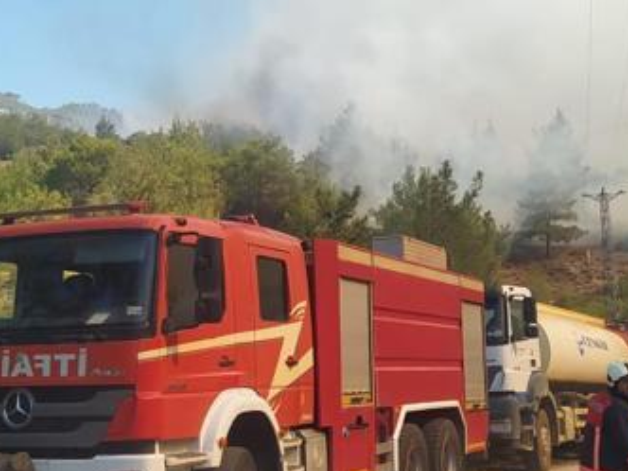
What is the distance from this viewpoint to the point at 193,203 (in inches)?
1212

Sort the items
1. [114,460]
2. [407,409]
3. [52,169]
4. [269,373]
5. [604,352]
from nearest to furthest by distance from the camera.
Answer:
[114,460] → [269,373] → [407,409] → [604,352] → [52,169]

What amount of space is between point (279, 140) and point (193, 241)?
47.8 metres

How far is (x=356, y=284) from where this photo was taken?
406 inches

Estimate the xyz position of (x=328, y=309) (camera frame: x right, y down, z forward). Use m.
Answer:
(0.13, 0.67, 9.74)

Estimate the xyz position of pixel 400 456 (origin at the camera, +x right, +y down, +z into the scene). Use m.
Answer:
(0.88, 2.27, 11.06)

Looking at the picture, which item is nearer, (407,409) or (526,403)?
(407,409)

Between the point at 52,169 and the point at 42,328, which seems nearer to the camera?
the point at 42,328

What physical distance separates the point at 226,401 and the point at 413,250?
15.7 ft

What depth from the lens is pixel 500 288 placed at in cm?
1610

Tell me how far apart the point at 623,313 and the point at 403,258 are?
6146 cm

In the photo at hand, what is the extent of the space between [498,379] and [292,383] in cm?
725

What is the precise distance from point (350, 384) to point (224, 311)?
2316 millimetres

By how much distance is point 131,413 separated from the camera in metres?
7.19

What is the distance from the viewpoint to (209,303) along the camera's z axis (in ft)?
25.9

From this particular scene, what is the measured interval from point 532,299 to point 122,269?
10.3m

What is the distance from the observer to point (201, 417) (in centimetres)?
772

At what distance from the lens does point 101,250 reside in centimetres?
773

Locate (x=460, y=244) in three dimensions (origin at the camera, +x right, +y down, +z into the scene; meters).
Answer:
(4.73, 0.30, 34.58)

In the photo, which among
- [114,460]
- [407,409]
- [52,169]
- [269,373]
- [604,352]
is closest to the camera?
[114,460]

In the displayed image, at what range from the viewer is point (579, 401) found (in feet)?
61.8

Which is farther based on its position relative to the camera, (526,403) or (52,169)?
(52,169)

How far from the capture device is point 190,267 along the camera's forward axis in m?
7.77
